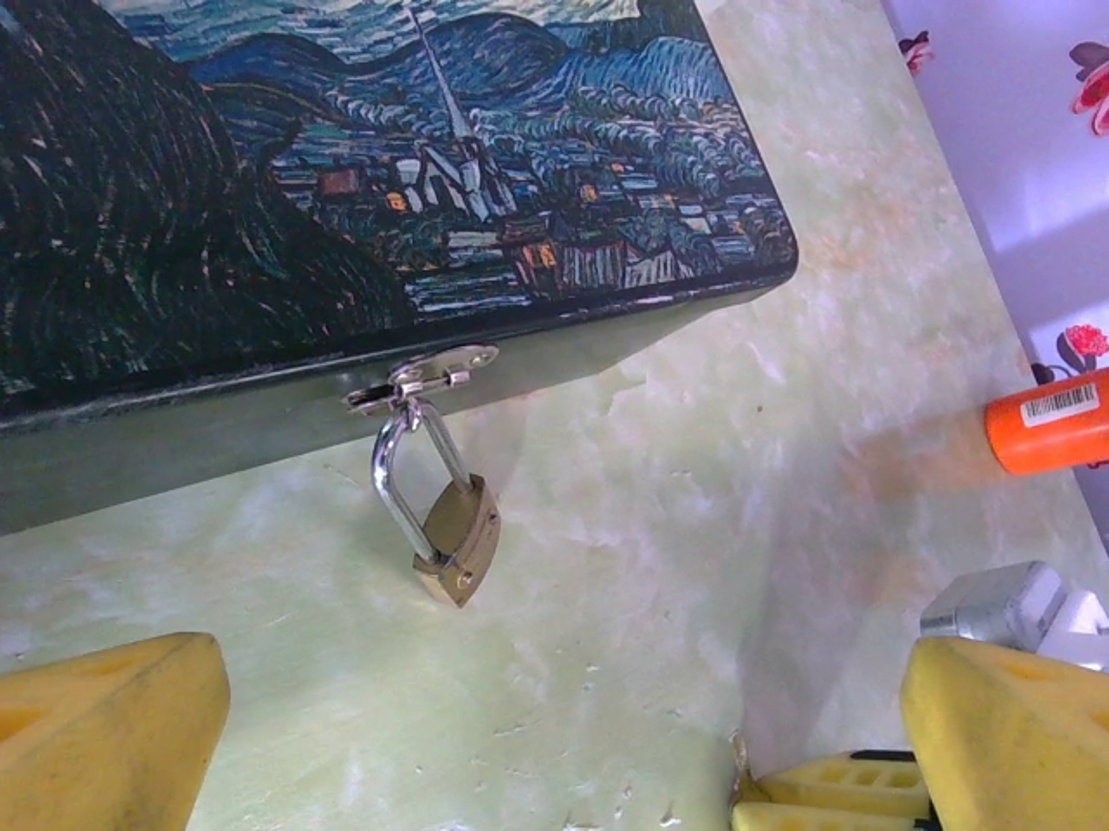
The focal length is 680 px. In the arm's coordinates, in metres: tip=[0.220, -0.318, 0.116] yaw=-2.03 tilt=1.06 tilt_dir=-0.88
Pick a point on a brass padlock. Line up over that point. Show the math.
Brass padlock: at (456, 537)
Where the gripper would land: (326, 659)
Error right in the image ≈ 0.022 m
Error up in the image ≈ 0.030 m
Image right, in the arm's axes = (cos(yaw), sin(yaw)) = (cos(-2.03), sin(-2.03)) = (-0.443, -0.896)
Image up, in the arm's axes = (-sin(yaw), cos(yaw)) = (0.896, -0.443)
Move = error right × image right + error up × image up = 0.022 × (-0.443, -0.896) + 0.030 × (0.896, -0.443) = (0.017, -0.033) m
Goal = tip + move = (0.220, -0.318) + (0.017, -0.033) = (0.237, -0.351) m
Distance to move = √(0.017² + (-0.033)²) = 0.037 m
Lined up before the move (within 0.02 m)? 0.037 ≥ 0.02, so no
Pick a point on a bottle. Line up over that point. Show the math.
Bottle: at (1052, 425)
Where the gripper would land: (326, 659)
Error right in the image ≈ 0.405 m
Error up in the image ≈ 0.152 m
Image right, in the arm's axes = (cos(yaw), sin(yaw)) = (cos(-2.03), sin(-2.03)) = (-0.443, -0.896)
Image up, in the arm's axes = (-sin(yaw), cos(yaw)) = (0.896, -0.443)
Move = error right × image right + error up × image up = 0.405 × (-0.443, -0.896) + 0.152 × (0.896, -0.443) = (-0.043, -0.430) m
Goal = tip + move = (0.220, -0.318) + (-0.043, -0.430) = (0.177, -0.748) m
Distance to move = √((-0.043)² + (-0.430)²) = 0.432 m
Lined up before the move (within 0.02 m)? 0.432 ≥ 0.02, so no
